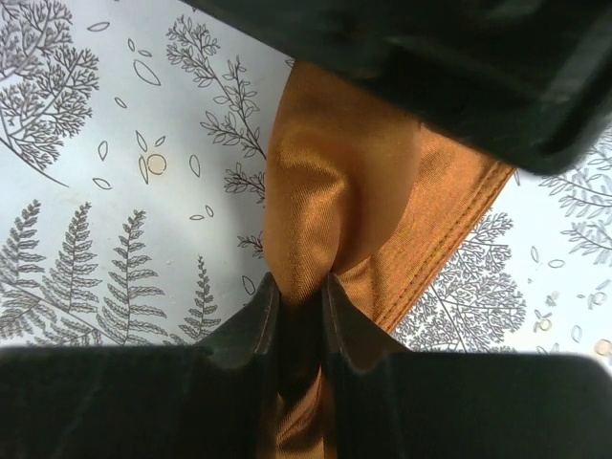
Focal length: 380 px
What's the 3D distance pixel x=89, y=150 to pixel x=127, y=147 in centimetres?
about 1.4 centimeters

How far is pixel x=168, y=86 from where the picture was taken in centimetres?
about 13.5 centimeters

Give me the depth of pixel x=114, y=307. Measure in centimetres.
about 14.9 centimeters

